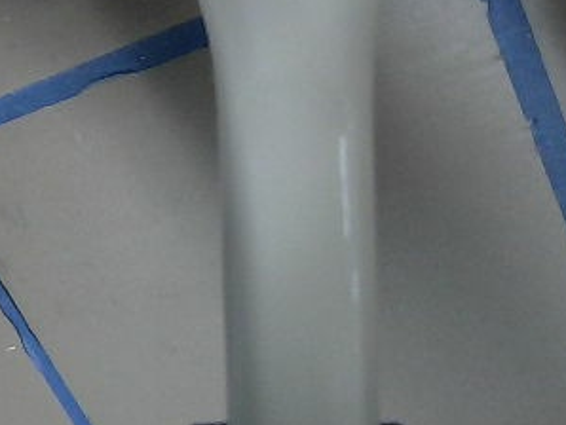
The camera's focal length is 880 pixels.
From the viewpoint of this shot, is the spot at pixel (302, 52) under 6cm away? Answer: no
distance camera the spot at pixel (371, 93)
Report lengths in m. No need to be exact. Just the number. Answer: 0.13
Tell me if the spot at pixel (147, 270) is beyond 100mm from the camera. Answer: yes
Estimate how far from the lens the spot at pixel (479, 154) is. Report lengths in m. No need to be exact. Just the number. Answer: 0.26
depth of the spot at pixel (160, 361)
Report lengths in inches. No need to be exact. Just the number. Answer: 14
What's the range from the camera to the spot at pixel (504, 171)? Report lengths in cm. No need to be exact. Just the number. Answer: 26
